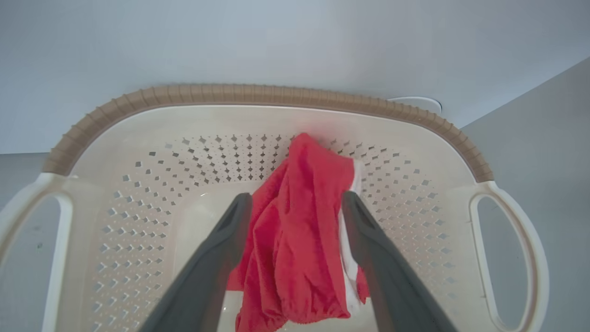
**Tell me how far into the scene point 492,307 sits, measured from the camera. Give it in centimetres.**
Approximately 13.8 cm.

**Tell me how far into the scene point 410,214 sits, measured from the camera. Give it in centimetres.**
Approximately 19.4 cm.

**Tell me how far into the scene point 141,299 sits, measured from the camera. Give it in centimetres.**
Approximately 21.4 cm.

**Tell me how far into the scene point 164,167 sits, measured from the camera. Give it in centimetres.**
Approximately 19.9 cm.

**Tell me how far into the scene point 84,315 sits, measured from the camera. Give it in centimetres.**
Approximately 16.2 cm.

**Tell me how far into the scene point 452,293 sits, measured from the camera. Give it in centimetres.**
Approximately 16.3 cm.

